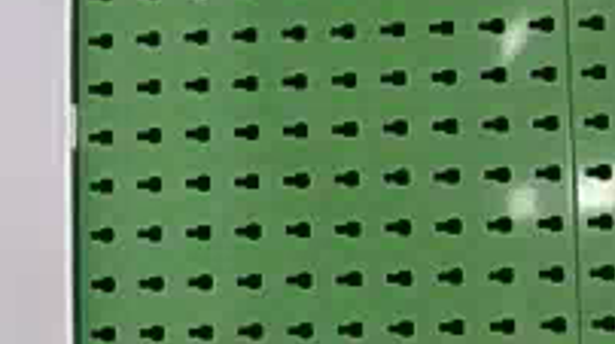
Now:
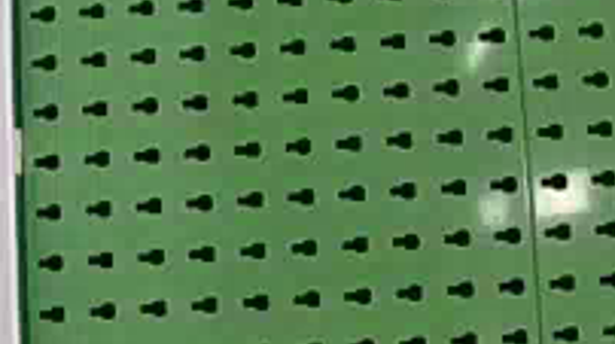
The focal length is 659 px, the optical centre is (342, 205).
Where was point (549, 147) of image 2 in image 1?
[595, 137]
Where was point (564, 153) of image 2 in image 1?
[610, 144]
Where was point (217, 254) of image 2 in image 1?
[263, 232]
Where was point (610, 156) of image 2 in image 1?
out of view
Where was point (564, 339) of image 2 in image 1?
[603, 328]
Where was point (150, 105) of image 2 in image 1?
[202, 84]
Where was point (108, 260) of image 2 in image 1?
[156, 234]
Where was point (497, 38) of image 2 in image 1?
[546, 26]
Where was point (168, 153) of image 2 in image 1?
[219, 132]
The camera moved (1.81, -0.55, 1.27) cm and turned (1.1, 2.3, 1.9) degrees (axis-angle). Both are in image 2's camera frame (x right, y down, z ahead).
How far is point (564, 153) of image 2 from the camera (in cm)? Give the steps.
In image 1: (610, 144)
Lens distortion: small
Corrected for the turn = (610, 144) rotated by (-1.1, -2.3, -1.9) degrees = (577, 149)
Parallax in x = 577 − 564 = 13 px
Pixels from centre = 577 − 342 = 235 px
Depth = (focal length × move right − pixels from centre × move ahead) / parallax = (659 × 1.81 − 235 × 1.27) / 13 = (1192.79 − 298.45) / 13 = 894.34 / 13 = 68.8 cm
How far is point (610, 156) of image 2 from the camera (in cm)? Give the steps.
In image 1: out of view, so can't triangulate
Estimated depth ≈ 68.6 cm
